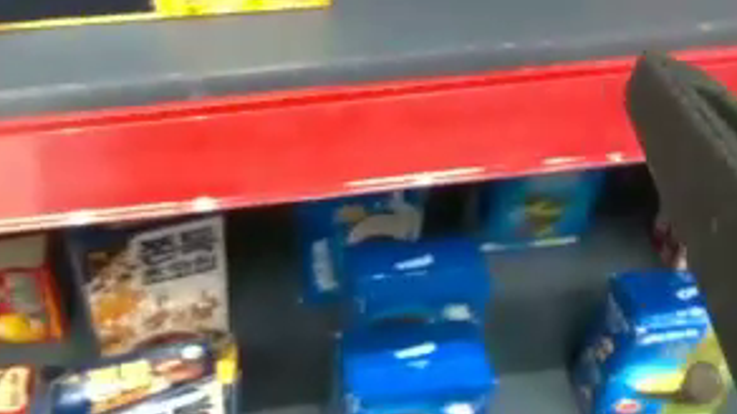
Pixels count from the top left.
Camera-to-point at (114, 180) range, in inches? No need to be exact.
Answer: Approximately 12 inches.
If I'm looking through this camera, how far away is the point at (140, 89), in inches? No need to be exact.
Answer: Approximately 11 inches.
Give me the depth of the point at (193, 124). (in inches) No need to be exact.
Answer: Approximately 12 inches.
please estimate depth for the point at (639, 256)
(in inches) No need to be exact.
Answer: Approximately 31 inches.
